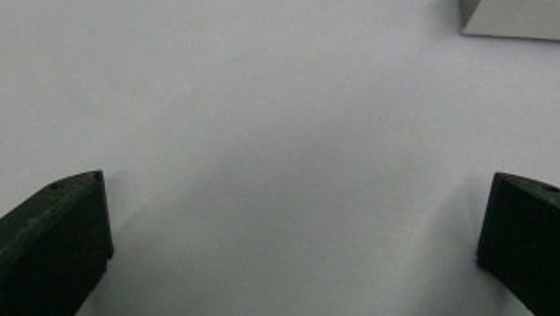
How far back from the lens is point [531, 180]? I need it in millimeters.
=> 79
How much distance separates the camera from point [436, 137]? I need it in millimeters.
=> 114
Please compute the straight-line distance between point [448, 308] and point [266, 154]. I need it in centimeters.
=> 6.0
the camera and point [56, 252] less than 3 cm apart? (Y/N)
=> N
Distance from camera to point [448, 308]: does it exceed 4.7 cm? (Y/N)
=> Y
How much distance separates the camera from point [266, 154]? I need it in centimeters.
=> 11.0
